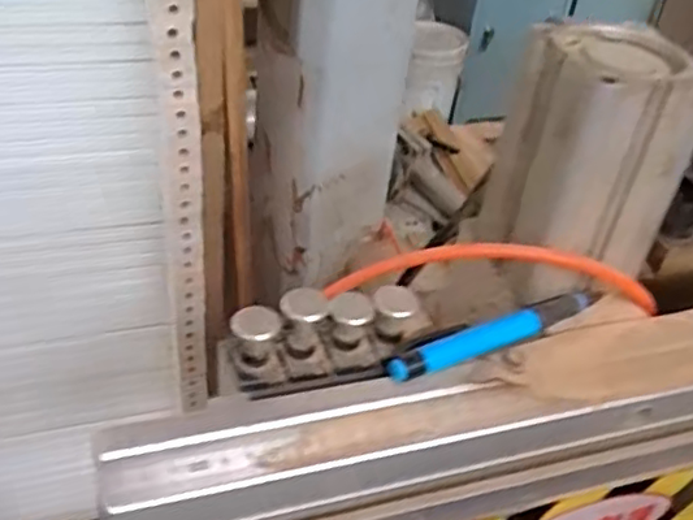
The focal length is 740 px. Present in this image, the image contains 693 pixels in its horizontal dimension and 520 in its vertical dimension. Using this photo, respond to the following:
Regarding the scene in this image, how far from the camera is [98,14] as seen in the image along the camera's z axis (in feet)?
1.849

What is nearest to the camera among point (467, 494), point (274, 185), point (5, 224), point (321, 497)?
point (321, 497)

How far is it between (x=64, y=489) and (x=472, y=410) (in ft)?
2.179

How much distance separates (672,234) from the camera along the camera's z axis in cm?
74.2

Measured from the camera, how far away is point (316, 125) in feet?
2.844

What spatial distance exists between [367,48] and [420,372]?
562 mm

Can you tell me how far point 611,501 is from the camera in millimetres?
399

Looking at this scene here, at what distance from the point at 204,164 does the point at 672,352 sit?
355mm

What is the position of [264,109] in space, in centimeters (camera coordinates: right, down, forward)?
(-10.4, -19.1, 94.0)

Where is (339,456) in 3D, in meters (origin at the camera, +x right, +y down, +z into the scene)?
(-0.003, 0.079, 0.296)

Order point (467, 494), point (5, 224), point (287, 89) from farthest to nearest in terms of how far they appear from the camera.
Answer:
point (287, 89)
point (5, 224)
point (467, 494)

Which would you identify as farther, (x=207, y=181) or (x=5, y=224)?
(x=5, y=224)

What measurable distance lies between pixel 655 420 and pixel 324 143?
0.599 metres

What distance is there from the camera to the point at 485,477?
343 mm

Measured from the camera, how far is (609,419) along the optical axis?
13.50 inches

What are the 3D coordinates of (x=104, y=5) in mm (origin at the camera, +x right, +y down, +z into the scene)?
(-183, -192, 559)

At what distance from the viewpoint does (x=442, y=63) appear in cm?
287.3

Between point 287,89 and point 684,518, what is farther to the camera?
point 287,89

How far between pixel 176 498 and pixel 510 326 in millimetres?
162

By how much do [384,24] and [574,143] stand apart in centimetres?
51.6

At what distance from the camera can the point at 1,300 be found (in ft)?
2.156

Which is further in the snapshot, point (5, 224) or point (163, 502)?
point (5, 224)

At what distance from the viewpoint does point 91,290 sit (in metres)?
0.676
